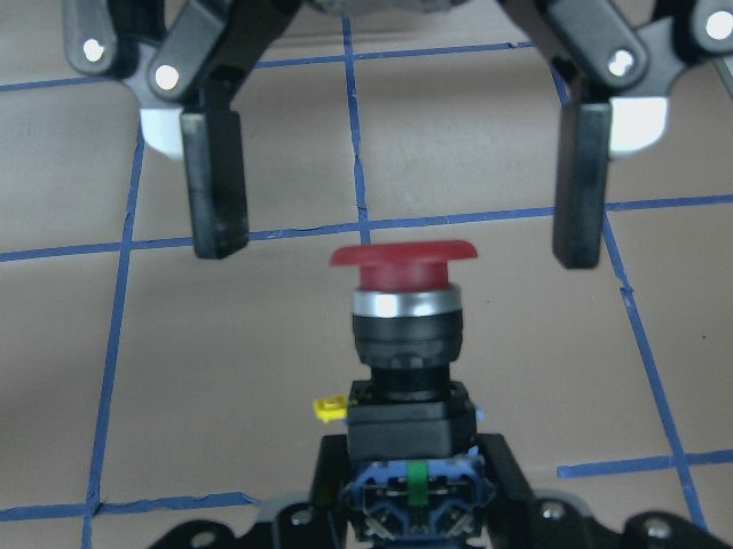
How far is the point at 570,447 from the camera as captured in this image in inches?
17.24

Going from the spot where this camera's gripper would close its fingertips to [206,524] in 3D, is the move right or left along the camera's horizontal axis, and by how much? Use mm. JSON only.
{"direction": "left", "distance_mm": 45}

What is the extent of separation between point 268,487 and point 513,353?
238 mm

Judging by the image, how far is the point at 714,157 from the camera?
565mm

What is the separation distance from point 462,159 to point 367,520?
48.8 centimetres

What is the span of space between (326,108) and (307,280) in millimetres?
218

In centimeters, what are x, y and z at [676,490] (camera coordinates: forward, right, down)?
(42.2, 24.4, 17.4)

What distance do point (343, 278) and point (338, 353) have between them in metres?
0.075

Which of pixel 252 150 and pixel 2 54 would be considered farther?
pixel 2 54

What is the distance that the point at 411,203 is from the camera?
1.792 ft

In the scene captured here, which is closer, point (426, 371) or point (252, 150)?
point (426, 371)

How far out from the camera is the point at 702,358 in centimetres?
46.9

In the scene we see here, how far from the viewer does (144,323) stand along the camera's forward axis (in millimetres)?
492

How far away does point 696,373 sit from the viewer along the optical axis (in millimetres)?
463

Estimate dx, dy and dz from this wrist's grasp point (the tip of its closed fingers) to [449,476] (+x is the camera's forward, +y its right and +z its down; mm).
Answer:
(-33, 7, -10)

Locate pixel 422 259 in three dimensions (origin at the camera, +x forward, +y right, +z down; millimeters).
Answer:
(123, 12, -3)

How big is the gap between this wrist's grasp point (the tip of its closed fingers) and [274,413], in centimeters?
31.4

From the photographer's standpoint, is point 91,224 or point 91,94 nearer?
point 91,224

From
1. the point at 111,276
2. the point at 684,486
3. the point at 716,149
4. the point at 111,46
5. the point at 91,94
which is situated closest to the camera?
the point at 111,46

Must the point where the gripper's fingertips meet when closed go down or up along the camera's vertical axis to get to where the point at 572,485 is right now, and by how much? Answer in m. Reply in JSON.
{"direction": "down", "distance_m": 0.112}

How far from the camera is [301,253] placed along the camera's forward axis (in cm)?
52.2

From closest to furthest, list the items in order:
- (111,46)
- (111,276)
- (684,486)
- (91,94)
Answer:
(111,46)
(684,486)
(111,276)
(91,94)

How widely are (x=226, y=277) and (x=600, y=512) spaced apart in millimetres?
383

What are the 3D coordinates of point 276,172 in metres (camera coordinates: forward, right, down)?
(0.566, -0.101, -0.108)

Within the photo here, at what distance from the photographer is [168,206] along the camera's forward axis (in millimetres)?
548

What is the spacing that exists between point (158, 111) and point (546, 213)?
0.472 meters

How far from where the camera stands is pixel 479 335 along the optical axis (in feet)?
1.582
